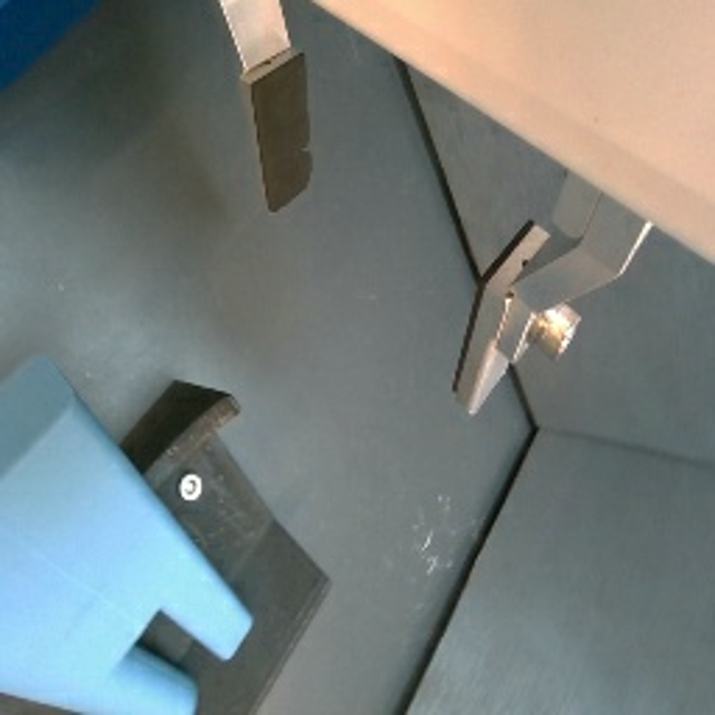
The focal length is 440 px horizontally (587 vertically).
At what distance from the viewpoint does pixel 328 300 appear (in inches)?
10.44

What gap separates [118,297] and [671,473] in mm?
431

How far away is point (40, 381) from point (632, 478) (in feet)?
1.37

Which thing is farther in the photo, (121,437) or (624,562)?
(624,562)

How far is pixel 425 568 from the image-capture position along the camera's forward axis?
317 mm

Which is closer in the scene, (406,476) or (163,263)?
(163,263)

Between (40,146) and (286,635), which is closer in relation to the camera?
(40,146)

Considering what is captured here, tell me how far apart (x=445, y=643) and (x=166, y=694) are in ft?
0.66

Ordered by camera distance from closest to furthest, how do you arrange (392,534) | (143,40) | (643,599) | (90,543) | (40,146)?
1. (90,543)
2. (40,146)
3. (143,40)
4. (392,534)
5. (643,599)

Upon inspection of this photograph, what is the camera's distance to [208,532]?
8.54 inches

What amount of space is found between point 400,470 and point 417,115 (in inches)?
7.37

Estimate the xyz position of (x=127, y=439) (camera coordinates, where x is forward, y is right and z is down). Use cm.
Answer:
(19.9, -10.2, 2.9)

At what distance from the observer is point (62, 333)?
0.19m

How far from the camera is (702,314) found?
32.6 cm

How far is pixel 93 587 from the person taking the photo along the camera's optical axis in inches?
4.70

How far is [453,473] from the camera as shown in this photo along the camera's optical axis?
1.092 ft

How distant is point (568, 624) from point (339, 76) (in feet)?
1.08

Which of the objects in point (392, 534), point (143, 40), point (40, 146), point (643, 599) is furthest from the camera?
point (643, 599)

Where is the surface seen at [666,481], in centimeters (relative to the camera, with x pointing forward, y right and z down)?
(36.8, 27.0, 8.0)

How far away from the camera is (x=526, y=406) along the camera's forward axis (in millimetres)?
386

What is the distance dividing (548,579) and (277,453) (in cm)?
22.8

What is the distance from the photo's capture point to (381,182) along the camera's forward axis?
0.29 metres

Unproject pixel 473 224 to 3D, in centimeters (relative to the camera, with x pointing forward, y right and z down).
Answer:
(32.3, 9.2, -7.4)
